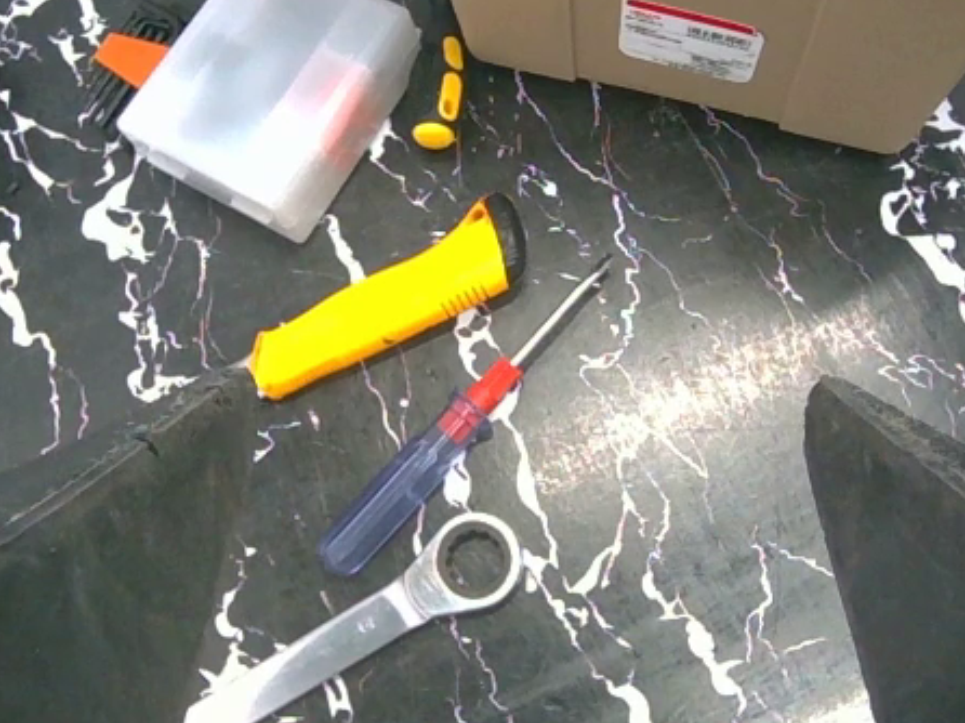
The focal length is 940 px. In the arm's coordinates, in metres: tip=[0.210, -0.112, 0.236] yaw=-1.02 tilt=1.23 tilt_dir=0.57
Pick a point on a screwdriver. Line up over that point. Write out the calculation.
Screwdriver: at (401, 490)
Where the gripper would land: (562, 531)
Offset right in the picture ~ -0.062 m
Offset up in the picture ~ 0.014 m
Picture right, in the arm's axes = (cos(yaw), sin(yaw)) = (cos(-1.02), sin(-1.02)) = (0.523, -0.852)
Picture up, in the arm's axes = (-sin(yaw), cos(yaw)) = (0.852, 0.523)
Move = offset right * picture right + offset up * picture up = -0.062 * (0.523, -0.852) + 0.014 * (0.852, 0.523) = (-0.020, 0.060) m
Target = tip + move = (0.210, -0.112) + (-0.020, 0.060) = (0.190, -0.052) m
Distance to move = sqrt((-0.020)**2 + 0.060**2) = 0.063 m
Lined up before the move (within 0.02 m)? 0.063 >= 0.02, so no
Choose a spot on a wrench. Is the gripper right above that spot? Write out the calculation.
Wrench: at (427, 594)
Where the gripper would land: (562, 531)
Offset right in the picture ~ -0.050 m
Offset up in the picture ~ -0.023 m
Picture right, in the arm's axes = (cos(yaw), sin(yaw)) = (cos(-1.02), sin(-1.02)) = (0.523, -0.852)
Picture up, in the arm's axes = (-sin(yaw), cos(yaw)) = (0.852, 0.523)
Move = offset right * picture right + offset up * picture up = -0.050 * (0.523, -0.852) + (-0.023) * (0.852, 0.523) = (-0.046, 0.031) m
Target = tip + move = (0.210, -0.112) + (-0.046, 0.031) = (0.164, -0.081) m
Distance to move = sqrt((-0.046)**2 + 0.031**2) = 0.055 m
Lined up (within 0.02 m)? 0.055 >= 0.02, so no
